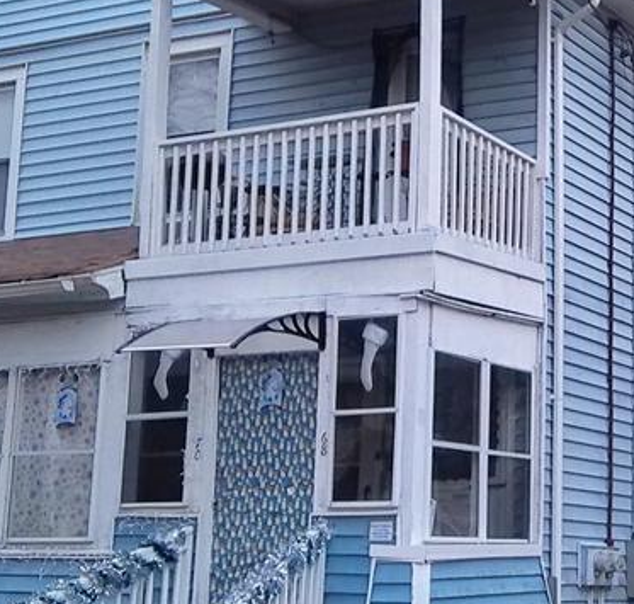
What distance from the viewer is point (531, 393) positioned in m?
13.1

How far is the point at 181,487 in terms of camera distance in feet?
44.1

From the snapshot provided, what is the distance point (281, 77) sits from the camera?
1483 centimetres

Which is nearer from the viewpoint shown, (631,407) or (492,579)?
(492,579)

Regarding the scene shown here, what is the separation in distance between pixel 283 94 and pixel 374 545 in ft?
15.1

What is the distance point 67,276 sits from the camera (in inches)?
525

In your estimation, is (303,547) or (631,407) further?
(631,407)

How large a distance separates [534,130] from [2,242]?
5.77 m

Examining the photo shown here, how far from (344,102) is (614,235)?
8.62 feet

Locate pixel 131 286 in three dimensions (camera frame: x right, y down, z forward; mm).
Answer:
(-1469, -124, 13384)

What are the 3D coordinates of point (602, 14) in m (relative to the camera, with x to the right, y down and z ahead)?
(2.51, -2.52, 14.54)

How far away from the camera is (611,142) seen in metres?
14.5

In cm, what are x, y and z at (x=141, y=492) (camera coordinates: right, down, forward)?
(-141, 153, 1368)

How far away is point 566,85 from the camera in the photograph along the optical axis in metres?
13.7

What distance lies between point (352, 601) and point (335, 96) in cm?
457

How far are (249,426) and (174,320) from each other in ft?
3.32

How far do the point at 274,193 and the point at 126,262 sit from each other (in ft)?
4.30

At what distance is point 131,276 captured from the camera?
43.8ft

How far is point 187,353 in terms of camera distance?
13526 mm

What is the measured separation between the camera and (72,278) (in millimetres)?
13271

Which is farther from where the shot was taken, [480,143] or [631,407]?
[631,407]
